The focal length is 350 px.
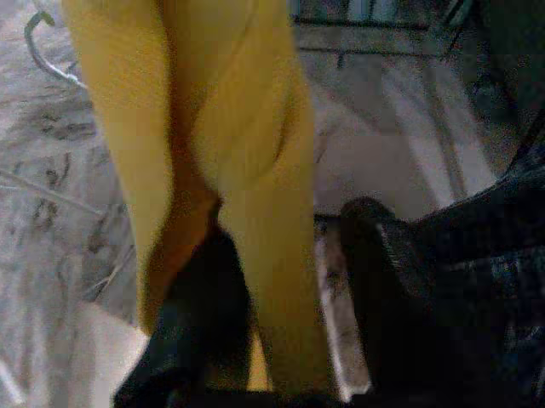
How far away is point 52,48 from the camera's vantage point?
114.4cm

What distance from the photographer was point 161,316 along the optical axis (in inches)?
2.37

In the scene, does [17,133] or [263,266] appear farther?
[17,133]

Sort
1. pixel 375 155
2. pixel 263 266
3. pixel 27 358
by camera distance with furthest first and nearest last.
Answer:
pixel 375 155, pixel 27 358, pixel 263 266

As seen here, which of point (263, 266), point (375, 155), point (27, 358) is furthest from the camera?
point (375, 155)

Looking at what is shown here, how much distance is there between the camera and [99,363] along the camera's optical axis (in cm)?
69.6

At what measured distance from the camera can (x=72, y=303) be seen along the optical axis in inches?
29.87

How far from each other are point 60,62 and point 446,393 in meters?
1.361

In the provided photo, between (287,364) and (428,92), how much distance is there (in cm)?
108.4

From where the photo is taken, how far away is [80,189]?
896 millimetres

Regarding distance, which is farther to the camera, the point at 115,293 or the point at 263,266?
the point at 115,293

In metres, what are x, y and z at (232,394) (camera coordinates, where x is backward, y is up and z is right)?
(-0.061, -0.035, -0.007)

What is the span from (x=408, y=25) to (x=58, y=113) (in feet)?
3.700

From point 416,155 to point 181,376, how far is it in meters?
0.931

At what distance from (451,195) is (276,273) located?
89.5 centimetres

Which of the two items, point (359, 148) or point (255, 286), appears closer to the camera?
point (255, 286)

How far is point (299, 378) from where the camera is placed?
0.062 m

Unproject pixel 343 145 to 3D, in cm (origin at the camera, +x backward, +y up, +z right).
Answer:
(-91.9, 14.7, 19.3)

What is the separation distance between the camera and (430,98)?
3.204 ft

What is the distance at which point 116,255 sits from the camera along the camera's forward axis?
809 mm

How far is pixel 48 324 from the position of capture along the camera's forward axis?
738 millimetres

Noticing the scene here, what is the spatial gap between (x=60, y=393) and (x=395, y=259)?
83.4cm

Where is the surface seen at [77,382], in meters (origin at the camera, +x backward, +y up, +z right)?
(-0.680, -0.363, -0.388)
